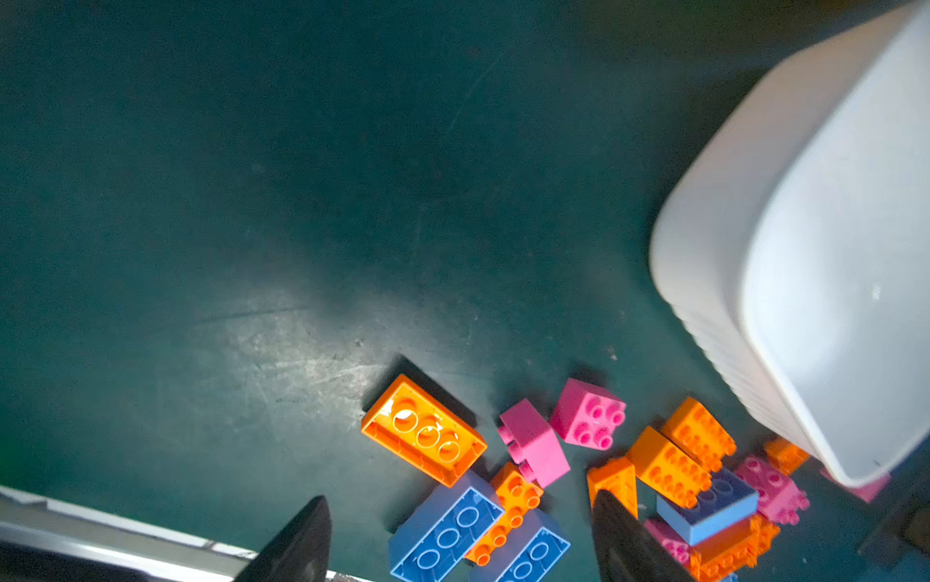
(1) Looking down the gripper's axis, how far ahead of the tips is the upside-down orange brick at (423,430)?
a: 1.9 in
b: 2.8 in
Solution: b
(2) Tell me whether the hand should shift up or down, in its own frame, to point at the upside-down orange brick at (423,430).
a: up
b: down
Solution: b
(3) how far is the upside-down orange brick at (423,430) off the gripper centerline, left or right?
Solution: 0.7 in to the left
